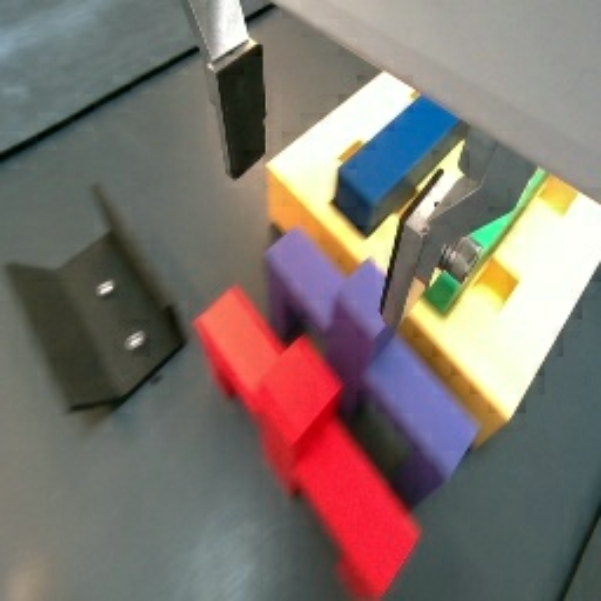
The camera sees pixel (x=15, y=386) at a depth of 11.2 in.
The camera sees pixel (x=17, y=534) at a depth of 9.5 in.
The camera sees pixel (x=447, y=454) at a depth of 8.0 in.
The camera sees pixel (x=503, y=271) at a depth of 10.9 in.
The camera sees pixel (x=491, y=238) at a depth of 9.7 in.
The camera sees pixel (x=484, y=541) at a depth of 9.7 in.
